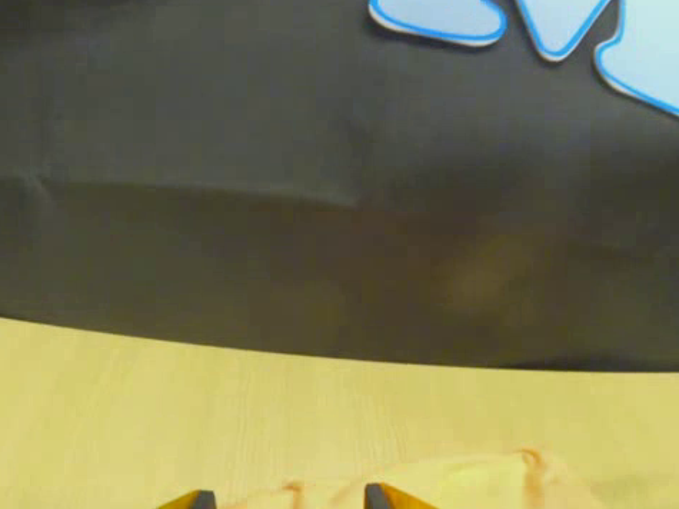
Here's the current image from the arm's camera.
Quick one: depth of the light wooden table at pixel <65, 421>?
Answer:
approx. 0.35 m
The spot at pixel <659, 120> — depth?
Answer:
approx. 0.41 m
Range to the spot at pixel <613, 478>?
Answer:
approx. 0.39 m
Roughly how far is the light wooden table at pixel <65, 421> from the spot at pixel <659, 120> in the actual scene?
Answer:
approx. 0.72 m
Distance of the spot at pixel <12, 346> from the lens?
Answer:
approx. 0.41 m
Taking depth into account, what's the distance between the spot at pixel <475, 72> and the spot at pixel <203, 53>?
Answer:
approx. 0.25 m
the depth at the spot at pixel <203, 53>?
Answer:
approx. 0.38 m
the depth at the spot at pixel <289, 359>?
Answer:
approx. 0.50 m
